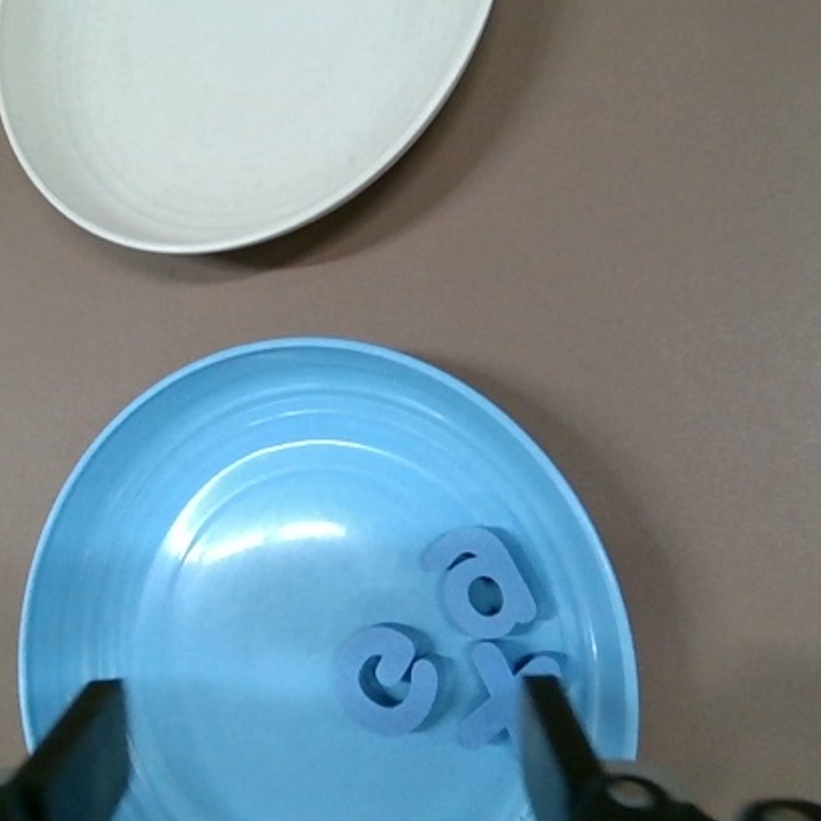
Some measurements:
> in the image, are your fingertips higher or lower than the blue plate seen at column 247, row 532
Lower
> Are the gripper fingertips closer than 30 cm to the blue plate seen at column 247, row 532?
Yes
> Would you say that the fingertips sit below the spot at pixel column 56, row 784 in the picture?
No
